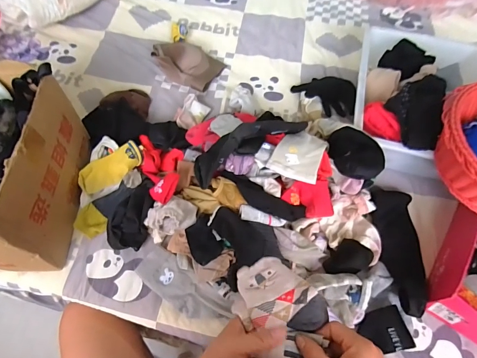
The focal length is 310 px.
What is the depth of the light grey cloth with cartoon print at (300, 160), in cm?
59.5
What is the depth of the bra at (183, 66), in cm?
81.8
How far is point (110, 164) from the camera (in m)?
0.623
